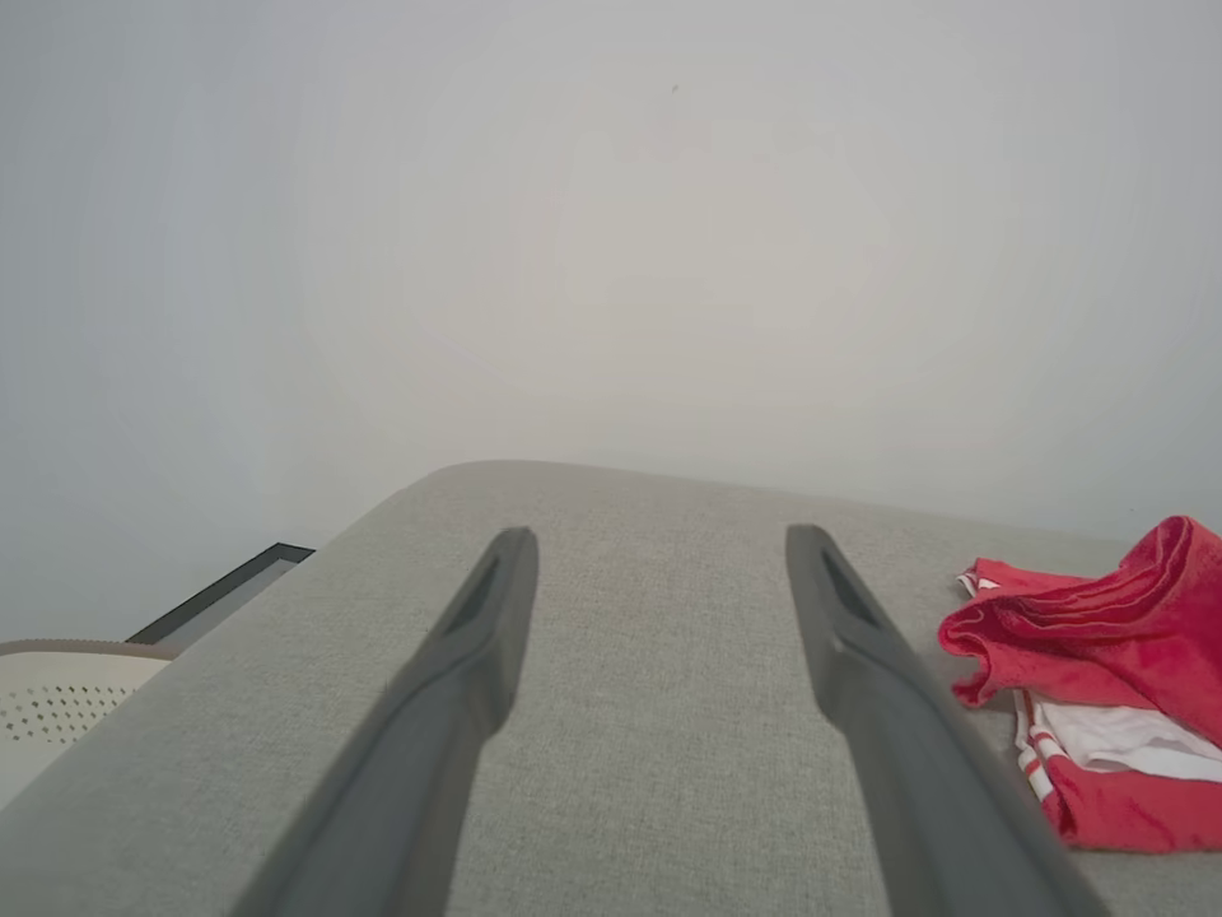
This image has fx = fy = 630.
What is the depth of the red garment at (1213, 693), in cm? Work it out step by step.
Real size ≈ 13.1 cm
Endpoints: (1210, 849), (1218, 538)
Size in pixels = √((1218 - 1210)² + (849 - 538)²) = 311 px
Distance from the camera = focal length · real size / size in pixels = 630 · 13.1 / 311 = 26.5 cm
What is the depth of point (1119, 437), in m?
0.717
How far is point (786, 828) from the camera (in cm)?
25.2
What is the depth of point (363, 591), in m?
0.386
